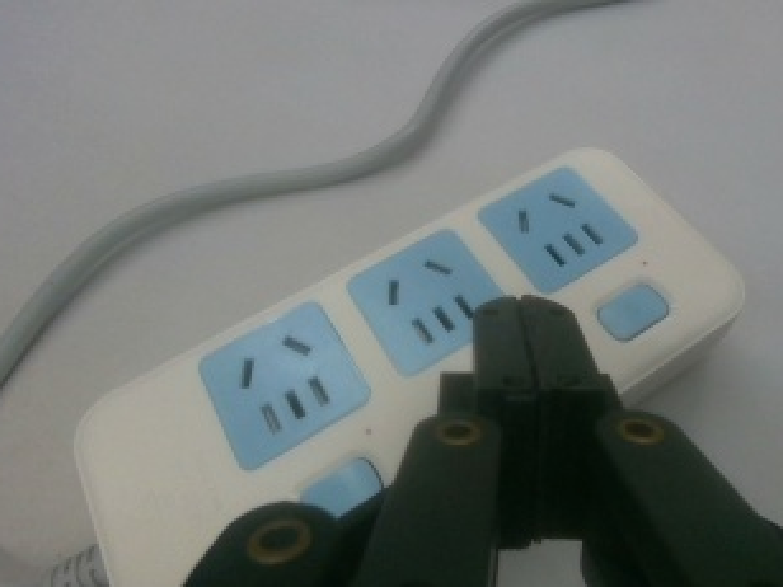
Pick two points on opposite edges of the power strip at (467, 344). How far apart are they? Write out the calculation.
Actual span ≈ 16.5 cm
Endpoints: (97, 530), (693, 232)
Span in the image = sqrt((693 - 97)^2 + (530 - 232)^2) = 666 px
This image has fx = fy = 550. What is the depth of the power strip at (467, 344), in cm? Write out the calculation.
Depth = focal length * actual span / span in the image = 550 * 16.5 / 666 = 13.6 cm
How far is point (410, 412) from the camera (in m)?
0.132
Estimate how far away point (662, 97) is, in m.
0.224
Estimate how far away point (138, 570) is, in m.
0.118
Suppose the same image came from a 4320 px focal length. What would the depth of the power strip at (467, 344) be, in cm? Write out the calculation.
Depth = focal length * actual span / span in the image = 4320 * 16.5 / 666 = 107.0 cm
